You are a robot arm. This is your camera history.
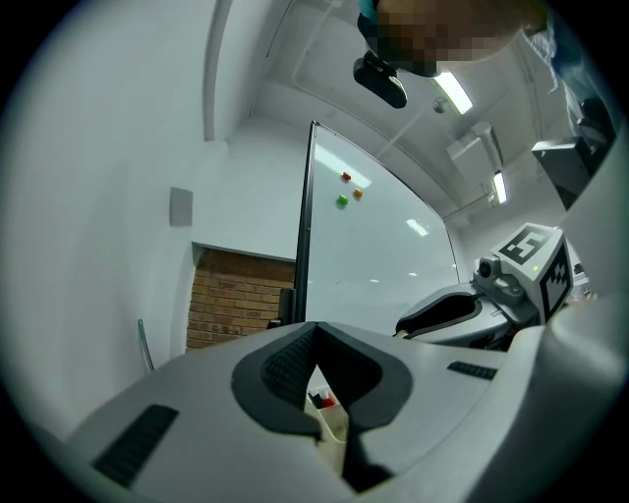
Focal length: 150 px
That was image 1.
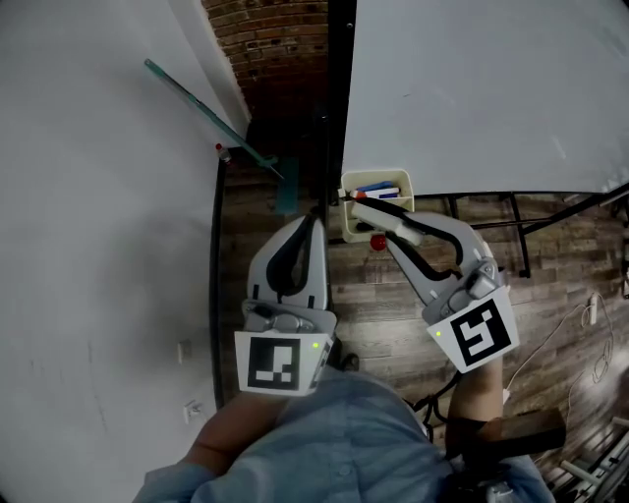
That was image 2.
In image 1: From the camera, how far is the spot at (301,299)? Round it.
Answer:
23 centimeters
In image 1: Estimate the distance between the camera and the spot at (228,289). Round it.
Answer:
89 centimeters
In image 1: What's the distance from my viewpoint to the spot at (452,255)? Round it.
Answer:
84 centimeters
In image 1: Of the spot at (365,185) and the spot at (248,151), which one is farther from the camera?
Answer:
the spot at (248,151)
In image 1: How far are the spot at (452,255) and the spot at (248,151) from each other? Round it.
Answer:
185 centimeters
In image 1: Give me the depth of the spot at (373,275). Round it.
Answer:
33 centimeters
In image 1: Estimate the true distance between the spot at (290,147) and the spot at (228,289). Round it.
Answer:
145 centimeters
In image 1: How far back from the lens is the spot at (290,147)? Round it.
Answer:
135 centimeters
